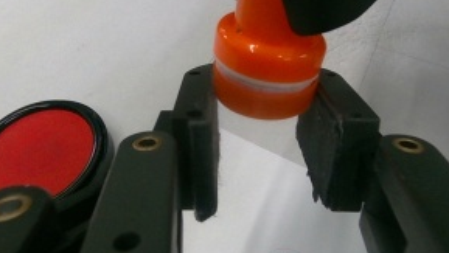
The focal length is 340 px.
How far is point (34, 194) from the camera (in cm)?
6.1
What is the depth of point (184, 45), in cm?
22.7
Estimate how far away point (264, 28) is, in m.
0.078
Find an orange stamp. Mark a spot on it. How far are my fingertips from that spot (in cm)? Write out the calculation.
Where the fingertips would meet: at (251, 111), depth ≈ 10.8 cm
Orange stamp: at (264, 70), depth ≈ 7.7 cm
Ahead = object depth - fingertip depth = 7.7 - 10.8 = -3.1 cm
Right of the fingertips ≈ 0.2 cm
Down from the fingertips ≈ -0.8 cm
Total distance = √(ahead² + right² + down²) = √((-3.1)² + 0.2² + (-0.8)²) = 3.2 cm
